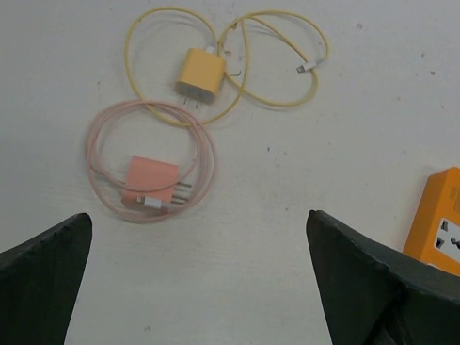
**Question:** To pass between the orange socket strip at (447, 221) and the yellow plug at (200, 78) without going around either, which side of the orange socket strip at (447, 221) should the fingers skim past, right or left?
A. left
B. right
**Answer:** A.

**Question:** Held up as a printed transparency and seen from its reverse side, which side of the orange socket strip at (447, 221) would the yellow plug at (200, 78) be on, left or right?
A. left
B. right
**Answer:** B.

